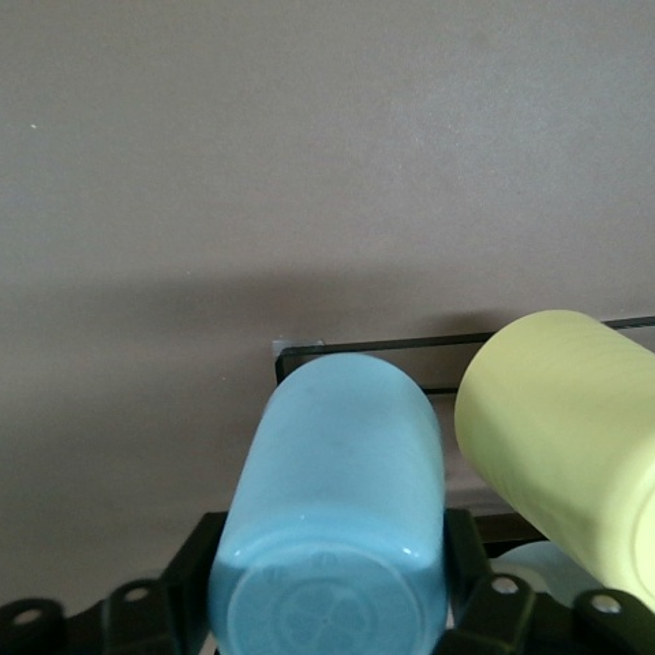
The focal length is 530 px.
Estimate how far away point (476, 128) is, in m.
0.260
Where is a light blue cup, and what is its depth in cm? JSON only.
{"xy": [329, 565], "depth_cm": 11.5}
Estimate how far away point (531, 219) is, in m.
0.270
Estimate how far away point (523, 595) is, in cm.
10.9
